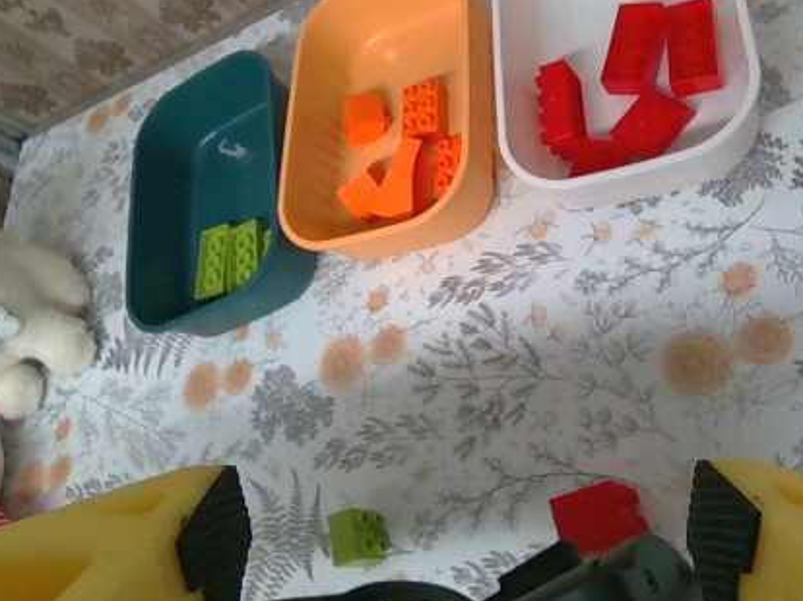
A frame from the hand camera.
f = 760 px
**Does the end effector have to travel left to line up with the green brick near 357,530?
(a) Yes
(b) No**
a

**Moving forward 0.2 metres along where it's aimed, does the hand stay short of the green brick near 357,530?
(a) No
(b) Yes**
b

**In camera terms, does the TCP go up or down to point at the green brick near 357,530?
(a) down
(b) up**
a

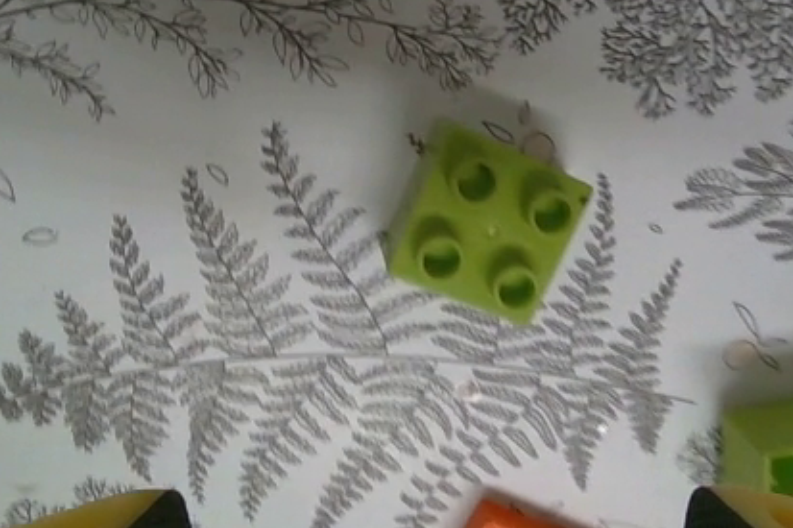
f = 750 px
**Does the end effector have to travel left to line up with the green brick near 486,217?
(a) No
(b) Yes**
a

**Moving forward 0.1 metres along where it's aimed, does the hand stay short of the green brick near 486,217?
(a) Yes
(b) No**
b

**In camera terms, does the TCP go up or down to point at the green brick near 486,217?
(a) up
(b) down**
a

